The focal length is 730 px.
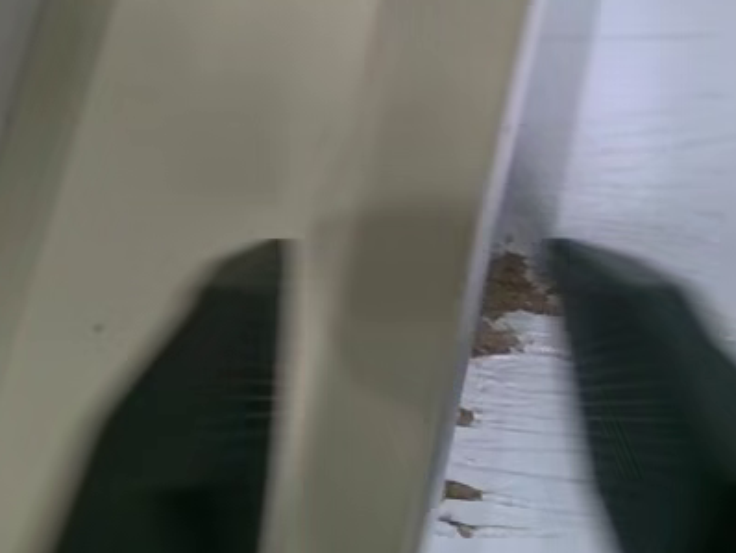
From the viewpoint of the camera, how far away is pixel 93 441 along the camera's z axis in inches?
2.69

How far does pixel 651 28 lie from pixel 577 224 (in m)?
0.03

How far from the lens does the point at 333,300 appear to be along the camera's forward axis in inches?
4.24

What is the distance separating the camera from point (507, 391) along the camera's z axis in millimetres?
106

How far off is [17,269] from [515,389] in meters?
0.07

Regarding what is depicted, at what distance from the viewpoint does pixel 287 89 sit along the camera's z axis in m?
0.11

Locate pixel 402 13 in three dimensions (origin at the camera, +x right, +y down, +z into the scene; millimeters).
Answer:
(5, -39, 104)

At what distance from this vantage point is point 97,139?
0.11m

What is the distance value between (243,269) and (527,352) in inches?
1.70

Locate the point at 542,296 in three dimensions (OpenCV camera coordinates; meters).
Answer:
(0.024, 0.003, 0.103)

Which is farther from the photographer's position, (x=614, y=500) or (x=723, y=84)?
(x=723, y=84)

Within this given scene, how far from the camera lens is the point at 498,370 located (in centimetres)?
10.6

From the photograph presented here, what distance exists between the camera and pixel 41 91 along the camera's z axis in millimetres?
103

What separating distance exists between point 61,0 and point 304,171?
0.143 ft

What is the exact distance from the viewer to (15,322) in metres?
0.11

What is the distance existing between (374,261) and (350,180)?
12 millimetres

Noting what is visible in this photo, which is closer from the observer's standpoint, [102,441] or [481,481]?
[102,441]

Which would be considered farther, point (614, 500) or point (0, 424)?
point (0, 424)

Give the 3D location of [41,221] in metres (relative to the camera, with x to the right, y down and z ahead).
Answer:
(-0.048, -0.008, 0.106)

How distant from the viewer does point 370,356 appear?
107mm
